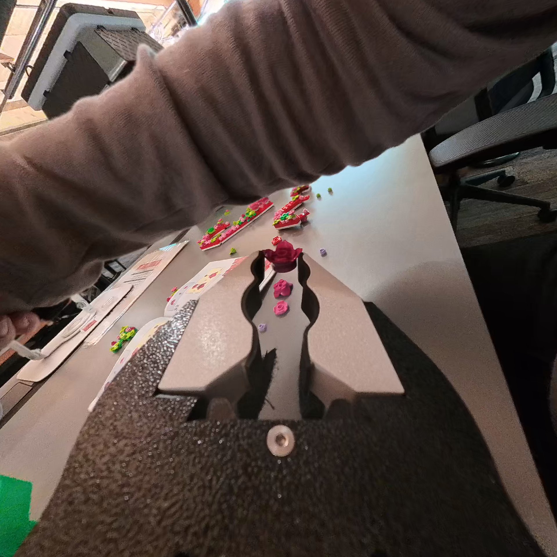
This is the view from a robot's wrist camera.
> How far apart, point to point, are pixel <289, 338> and pixel <276, 3>?
a. 16.9 inches
b. 7.9 inches
b. 7.9 inches
> How far are pixel <508, 401> and pixel <352, 36> from each other?
a. 4.9 inches
b. 10.3 inches
c. 3.4 inches
d. 7.1 inches
d. 7.1 inches
> Is pixel <508, 401> or pixel <289, 338> the nearer one?
a. pixel <289, 338>
b. pixel <508, 401>
b. pixel <508, 401>
> From the camera, how far is pixel <305, 55>?
a. 4.2 inches
b. 7.8 inches
a. 4.2 inches
> How far into the scene is pixel <469, 69>, counting from the camera?
a. 2.0 inches
b. 4.3 inches
b. 4.3 inches
> Measure pixel <469, 69> to pixel <305, 55>, straight line.
a. 1.6 inches
b. 3.0 inches
b. 3.0 inches
> How far off is pixel <276, 3> from whoever took this picture?
a. 8.1 inches
b. 16.1 inches
c. 31.8 inches
d. 4.1 inches
d. 4.1 inches
